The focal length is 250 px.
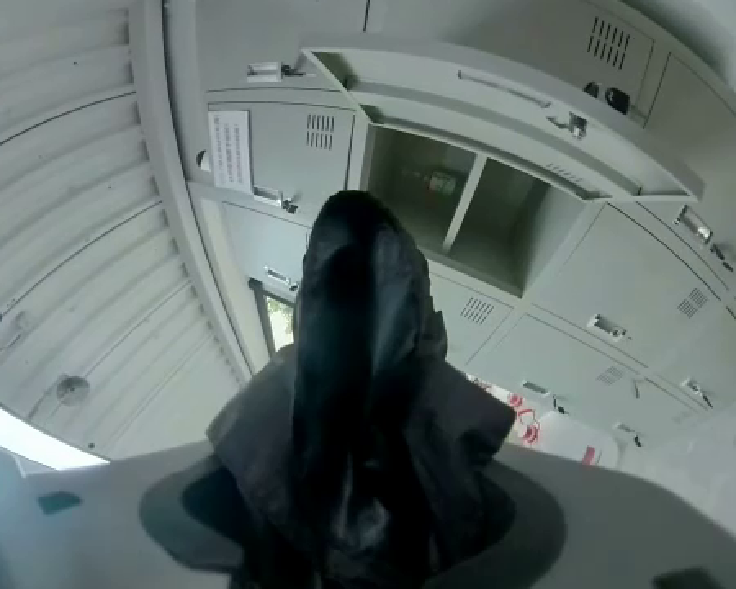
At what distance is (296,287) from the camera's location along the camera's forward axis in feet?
2.617

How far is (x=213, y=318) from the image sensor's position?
6.890 ft

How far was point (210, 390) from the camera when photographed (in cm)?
251.3

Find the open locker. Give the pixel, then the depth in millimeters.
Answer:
[463, 206], 504 millimeters

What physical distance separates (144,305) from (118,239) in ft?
1.809

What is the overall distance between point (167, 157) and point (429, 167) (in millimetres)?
1445

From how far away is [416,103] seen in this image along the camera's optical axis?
28.1cm

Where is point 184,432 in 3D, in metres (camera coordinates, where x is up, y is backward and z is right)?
(-1.612, -2.181, -2.140)

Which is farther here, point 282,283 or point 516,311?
point 282,283

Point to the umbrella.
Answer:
(354, 368)

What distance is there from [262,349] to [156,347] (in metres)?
1.400

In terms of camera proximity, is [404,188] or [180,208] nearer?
[404,188]

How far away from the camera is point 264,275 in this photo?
83.2 centimetres

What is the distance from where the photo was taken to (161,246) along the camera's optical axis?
4.720 feet

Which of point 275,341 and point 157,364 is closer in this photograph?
point 157,364

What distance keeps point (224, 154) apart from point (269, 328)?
2.498 meters

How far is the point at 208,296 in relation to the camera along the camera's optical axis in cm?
186.3

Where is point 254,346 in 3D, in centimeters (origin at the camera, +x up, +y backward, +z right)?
(-60.3, -268.5, -133.9)

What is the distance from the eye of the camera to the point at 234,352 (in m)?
2.522
